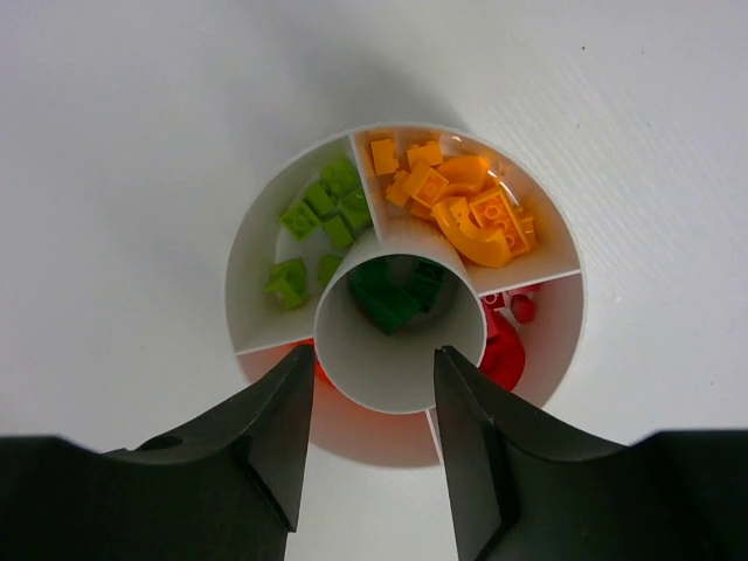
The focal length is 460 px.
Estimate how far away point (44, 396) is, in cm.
31.5
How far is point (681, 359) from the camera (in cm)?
28.2
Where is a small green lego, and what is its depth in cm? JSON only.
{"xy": [299, 219], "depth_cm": 23.6}
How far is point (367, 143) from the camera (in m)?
0.20
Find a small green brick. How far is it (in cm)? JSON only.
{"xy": [316, 195], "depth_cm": 23.5}
